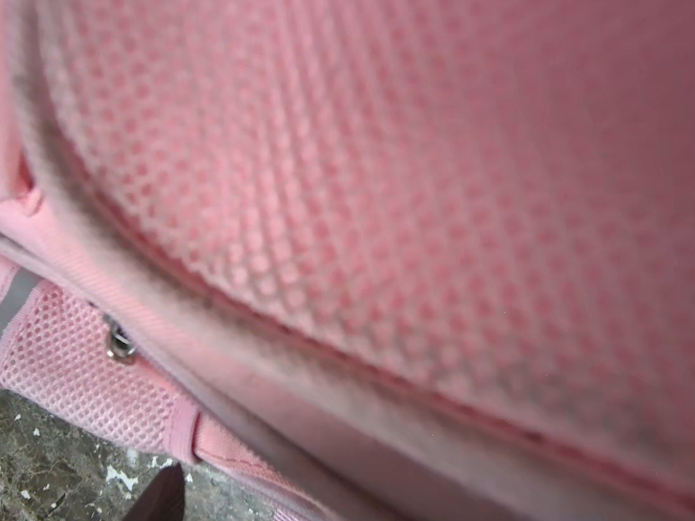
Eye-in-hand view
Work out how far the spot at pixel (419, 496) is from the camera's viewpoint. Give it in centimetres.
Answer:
roughly 7 centimetres
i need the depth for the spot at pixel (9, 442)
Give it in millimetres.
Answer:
roughly 175 millimetres
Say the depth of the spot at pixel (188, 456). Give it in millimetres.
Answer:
roughly 108 millimetres
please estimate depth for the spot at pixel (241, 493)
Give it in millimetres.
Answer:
roughly 144 millimetres
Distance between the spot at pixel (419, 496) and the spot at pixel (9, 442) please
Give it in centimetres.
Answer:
roughly 23 centimetres
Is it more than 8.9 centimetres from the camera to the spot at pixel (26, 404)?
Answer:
yep
